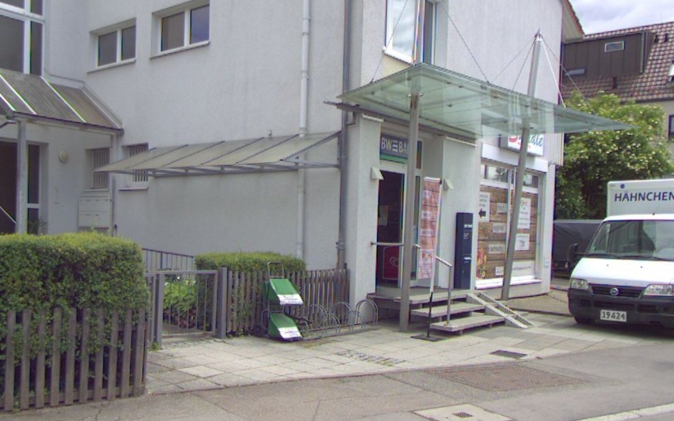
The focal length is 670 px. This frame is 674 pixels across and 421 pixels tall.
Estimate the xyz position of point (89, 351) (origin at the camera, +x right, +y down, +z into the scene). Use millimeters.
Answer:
(-2160, 1187, 5565)

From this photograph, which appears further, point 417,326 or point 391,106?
point 391,106

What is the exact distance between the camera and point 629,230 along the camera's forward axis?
14331 millimetres

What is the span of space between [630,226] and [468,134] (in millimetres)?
3531

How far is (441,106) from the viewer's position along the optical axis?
14.2 m

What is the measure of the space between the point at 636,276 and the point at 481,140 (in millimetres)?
4706

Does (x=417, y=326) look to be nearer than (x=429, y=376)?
No

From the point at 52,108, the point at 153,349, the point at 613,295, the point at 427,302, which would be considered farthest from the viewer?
the point at 52,108

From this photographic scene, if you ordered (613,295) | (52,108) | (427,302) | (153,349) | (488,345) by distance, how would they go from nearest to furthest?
1. (153,349)
2. (488,345)
3. (427,302)
4. (613,295)
5. (52,108)

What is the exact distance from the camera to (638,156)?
27.5m

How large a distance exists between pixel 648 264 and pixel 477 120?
16.2 feet

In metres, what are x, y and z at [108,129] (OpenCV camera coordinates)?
(-5.15, -1.78, 14.67)

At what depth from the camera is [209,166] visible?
12.7m

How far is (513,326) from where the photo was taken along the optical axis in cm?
1175

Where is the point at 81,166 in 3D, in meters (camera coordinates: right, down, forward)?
(-6.13, -1.06, 15.50)

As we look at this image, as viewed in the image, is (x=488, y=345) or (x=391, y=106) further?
(x=391, y=106)

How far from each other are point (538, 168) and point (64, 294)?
1570 centimetres

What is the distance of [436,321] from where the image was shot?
1077 centimetres

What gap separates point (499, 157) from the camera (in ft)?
55.5

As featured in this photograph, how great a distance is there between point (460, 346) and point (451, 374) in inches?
72.5

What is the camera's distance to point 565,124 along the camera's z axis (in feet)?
82.8

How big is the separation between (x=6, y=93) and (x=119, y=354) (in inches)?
370

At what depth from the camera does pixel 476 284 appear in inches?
624
